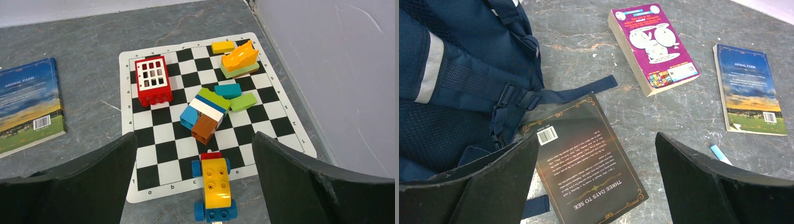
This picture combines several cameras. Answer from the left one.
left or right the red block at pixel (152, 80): left
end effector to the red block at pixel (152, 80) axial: 22.3 centimeters
